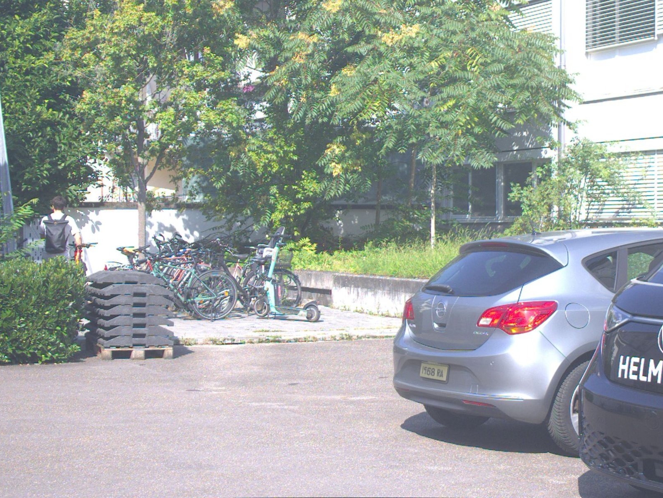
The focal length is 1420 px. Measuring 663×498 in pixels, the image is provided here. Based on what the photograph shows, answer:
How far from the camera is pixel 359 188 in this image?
972 inches

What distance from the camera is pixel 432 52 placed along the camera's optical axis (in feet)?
77.2

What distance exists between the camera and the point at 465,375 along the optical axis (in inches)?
367

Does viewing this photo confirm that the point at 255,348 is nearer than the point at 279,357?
No

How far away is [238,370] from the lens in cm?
1512

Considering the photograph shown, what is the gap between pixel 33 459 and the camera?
917cm

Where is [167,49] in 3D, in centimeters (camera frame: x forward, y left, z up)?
(2595, 300, 363)

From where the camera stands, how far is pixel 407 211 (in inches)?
1032

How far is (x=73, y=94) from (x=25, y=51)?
1.30 m

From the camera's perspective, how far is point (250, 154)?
83.7 feet

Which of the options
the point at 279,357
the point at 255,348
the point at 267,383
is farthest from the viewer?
the point at 255,348

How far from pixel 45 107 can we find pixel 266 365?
1334 centimetres

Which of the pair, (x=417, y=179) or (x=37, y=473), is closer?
(x=37, y=473)

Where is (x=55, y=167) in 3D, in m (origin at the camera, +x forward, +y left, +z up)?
(27.39, 5.32, 1.56)

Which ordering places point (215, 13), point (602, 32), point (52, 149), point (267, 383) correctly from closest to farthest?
1. point (267, 383)
2. point (215, 13)
3. point (602, 32)
4. point (52, 149)

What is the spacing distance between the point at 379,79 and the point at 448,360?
13.4m

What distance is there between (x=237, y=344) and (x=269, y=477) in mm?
9436

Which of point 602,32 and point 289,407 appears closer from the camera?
point 289,407

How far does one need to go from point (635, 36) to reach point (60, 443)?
17.7 metres

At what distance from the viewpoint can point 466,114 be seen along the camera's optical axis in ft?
73.7

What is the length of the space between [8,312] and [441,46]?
10408 mm

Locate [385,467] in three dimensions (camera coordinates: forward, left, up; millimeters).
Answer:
(9001, -340, -1372)

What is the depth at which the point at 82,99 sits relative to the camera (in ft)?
92.6
